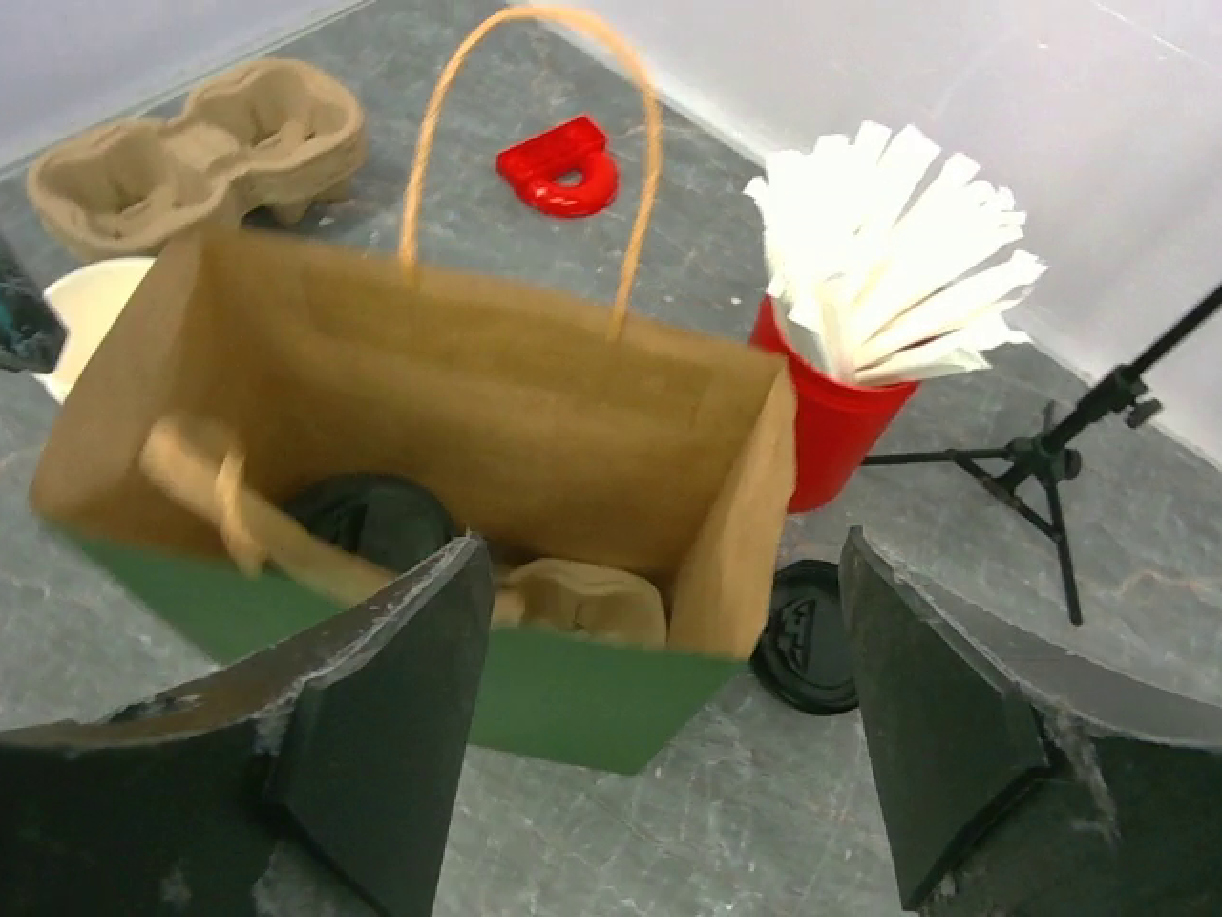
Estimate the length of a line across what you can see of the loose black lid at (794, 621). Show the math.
Real span ≈ 9.1 cm
Edges: (786, 566), (809, 713)
Apparent span = √((809 - 786)² + (713 - 566)²) = 149 px
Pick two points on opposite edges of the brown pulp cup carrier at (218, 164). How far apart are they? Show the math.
Real span ≈ 21.5 cm
Edges: (53, 236), (358, 104)
Apparent span = √((358 - 53)² + (236 - 104)²) = 332 px
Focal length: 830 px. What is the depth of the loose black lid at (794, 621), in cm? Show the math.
Distance from the camera = focal length × real span / apparent span = 830 × 9.1 / 149 = 50.7 cm
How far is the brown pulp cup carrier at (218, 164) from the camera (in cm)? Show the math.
Distance from the camera = focal length × real span / apparent span = 830 × 21.5 / 332 = 53.8 cm
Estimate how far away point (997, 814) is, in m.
0.080
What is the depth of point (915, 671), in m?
0.106
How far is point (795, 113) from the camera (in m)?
0.730
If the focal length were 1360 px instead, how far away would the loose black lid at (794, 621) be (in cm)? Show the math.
Distance from the camera = focal length × real span / apparent span = 1360 × 9.1 / 149 = 83.1 cm
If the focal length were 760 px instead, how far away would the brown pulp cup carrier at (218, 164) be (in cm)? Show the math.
Distance from the camera = focal length × real span / apparent span = 760 × 21.5 / 332 = 49.2 cm
